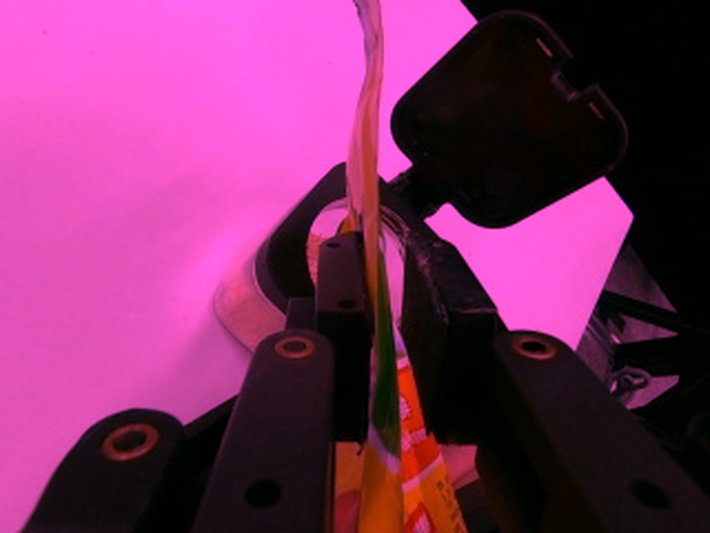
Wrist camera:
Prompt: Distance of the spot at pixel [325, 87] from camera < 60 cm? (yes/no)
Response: yes

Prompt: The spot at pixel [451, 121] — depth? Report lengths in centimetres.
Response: around 19 cm

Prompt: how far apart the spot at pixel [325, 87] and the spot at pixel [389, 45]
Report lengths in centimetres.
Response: around 8 cm

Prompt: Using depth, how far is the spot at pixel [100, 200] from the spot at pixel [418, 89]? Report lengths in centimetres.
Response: around 16 cm

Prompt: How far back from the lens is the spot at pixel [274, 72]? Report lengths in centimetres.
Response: around 30 cm

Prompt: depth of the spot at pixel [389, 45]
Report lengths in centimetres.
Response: around 36 cm

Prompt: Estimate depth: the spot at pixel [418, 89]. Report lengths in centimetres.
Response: around 19 cm

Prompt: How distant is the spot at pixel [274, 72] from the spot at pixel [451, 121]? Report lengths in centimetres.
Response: around 15 cm

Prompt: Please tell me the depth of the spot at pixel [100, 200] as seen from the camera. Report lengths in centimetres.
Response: around 23 cm

